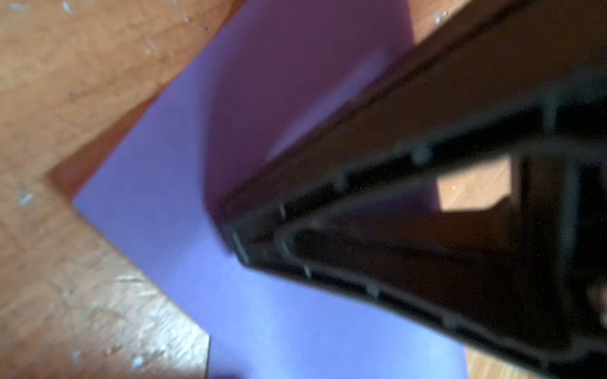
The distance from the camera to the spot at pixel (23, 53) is 59 mm.
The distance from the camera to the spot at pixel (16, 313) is 57 mm.
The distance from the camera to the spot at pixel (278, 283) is 100 mm.
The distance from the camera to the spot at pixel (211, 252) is 85 mm.
